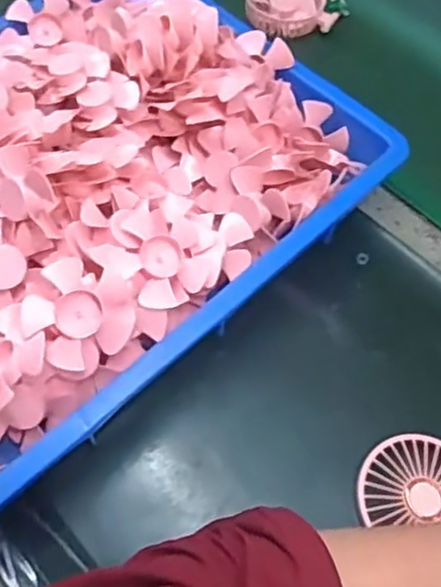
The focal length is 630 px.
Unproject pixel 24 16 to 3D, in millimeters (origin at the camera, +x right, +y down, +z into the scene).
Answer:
(-185, -262, 570)

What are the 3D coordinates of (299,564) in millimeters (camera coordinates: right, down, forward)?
(42, 144, 359)

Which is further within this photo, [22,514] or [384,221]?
[384,221]

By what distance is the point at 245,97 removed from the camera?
51.2 cm

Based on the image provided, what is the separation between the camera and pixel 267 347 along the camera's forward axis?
518 mm

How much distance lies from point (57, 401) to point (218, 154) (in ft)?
0.770

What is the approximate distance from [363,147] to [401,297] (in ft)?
0.441

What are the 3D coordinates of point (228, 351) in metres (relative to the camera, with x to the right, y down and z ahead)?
(0.006, 0.045, 0.514)

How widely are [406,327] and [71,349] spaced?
0.879 ft

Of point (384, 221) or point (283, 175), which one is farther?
point (384, 221)

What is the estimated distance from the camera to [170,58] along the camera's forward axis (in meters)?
0.508

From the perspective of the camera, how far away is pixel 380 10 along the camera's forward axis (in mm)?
742

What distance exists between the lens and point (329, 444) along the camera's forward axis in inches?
19.28

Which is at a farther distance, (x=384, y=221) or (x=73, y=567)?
(x=384, y=221)

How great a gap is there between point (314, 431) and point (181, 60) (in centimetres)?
31.7

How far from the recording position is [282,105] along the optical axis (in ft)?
1.814

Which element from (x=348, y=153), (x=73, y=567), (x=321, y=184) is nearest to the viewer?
(x=73, y=567)

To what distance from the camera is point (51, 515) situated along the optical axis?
459 millimetres

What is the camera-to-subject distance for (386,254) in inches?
21.52

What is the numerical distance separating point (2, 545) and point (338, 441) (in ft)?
0.808

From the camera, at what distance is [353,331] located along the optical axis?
52.3 centimetres

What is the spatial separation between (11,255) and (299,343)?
23.4 cm

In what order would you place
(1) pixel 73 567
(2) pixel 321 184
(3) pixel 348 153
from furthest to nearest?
(3) pixel 348 153, (2) pixel 321 184, (1) pixel 73 567
